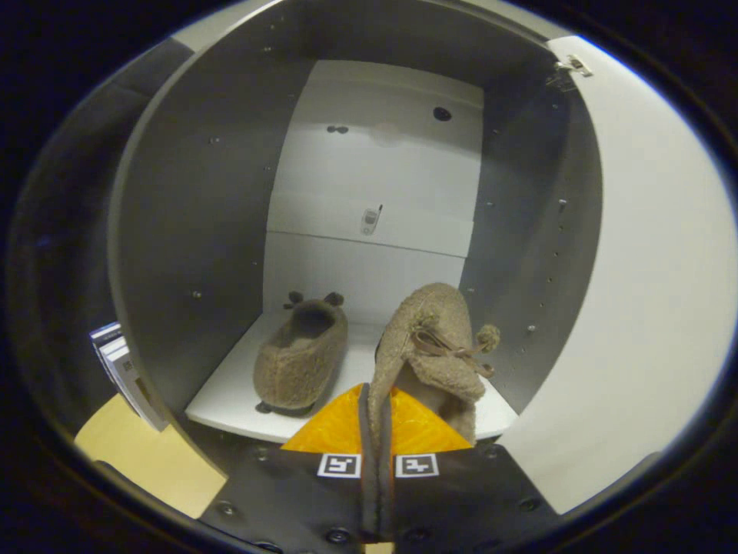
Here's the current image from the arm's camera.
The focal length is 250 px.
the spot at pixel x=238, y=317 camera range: 29.3 centimetres
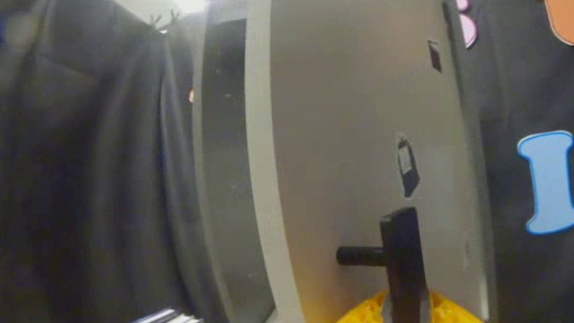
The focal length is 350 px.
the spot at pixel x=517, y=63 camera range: 72.0 centimetres
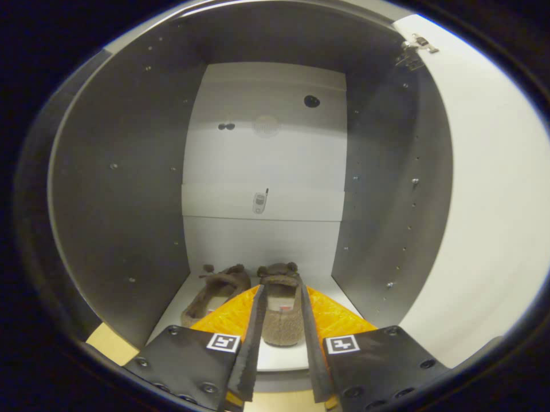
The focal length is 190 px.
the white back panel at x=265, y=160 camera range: 36.2 centimetres
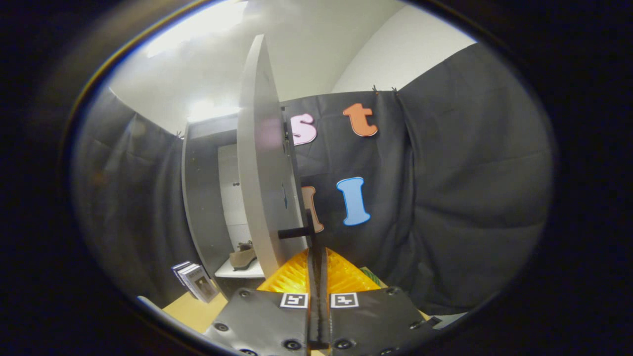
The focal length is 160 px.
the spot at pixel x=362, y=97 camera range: 91.1 centimetres
